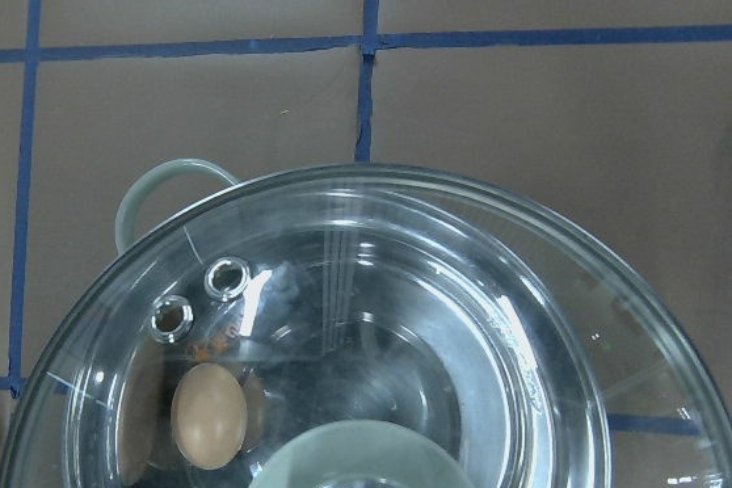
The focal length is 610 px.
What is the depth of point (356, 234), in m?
0.255
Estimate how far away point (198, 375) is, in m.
0.283
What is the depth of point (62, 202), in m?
0.430
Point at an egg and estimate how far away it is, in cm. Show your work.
Location: (209, 413)
Edge pixels: (209, 364), (209, 468)
Apparent size = 468 − 364 = 104 px
Physical size ≈ 5.0 cm
Depth = focal length × physical size / apparent size = 610 × 5.0 / 104 = 29.3 cm
